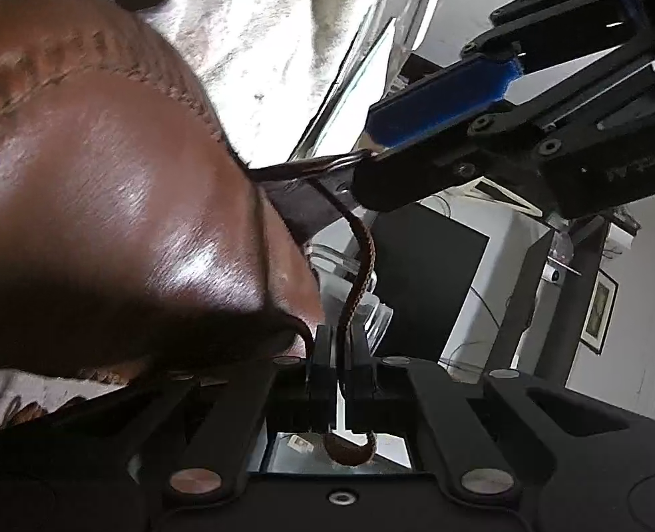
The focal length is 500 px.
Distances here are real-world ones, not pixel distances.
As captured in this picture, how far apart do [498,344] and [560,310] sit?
0.409m

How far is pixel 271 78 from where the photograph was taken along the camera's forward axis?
0.896 ft

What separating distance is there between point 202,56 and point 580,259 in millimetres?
2742

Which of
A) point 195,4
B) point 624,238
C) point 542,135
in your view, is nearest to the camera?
point 542,135

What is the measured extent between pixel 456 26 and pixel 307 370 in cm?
262.7

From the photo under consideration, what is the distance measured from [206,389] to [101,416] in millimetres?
22

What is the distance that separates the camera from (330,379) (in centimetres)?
10.4

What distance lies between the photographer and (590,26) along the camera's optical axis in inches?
5.52

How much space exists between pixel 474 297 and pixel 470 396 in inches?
101.82

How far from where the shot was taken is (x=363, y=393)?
99 mm

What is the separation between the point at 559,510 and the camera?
49 millimetres

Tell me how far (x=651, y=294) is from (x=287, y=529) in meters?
3.061

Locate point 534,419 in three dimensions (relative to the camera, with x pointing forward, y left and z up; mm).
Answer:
(72, -32, -25)

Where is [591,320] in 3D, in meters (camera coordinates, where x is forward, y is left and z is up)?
(2.305, -1.352, -0.310)

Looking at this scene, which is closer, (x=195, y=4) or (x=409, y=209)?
(x=195, y=4)

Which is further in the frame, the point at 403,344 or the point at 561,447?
the point at 403,344

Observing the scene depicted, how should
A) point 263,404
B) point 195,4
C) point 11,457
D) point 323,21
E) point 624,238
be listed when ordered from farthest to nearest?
point 624,238 → point 323,21 → point 195,4 → point 263,404 → point 11,457

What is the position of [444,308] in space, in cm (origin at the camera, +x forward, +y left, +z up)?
(248.8, -59.2, -22.4)

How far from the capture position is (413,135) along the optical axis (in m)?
0.168

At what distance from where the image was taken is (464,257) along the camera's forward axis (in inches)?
101.69

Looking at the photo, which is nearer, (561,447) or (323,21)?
(561,447)

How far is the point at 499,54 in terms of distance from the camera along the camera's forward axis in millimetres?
154

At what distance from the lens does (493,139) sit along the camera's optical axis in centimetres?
12.7
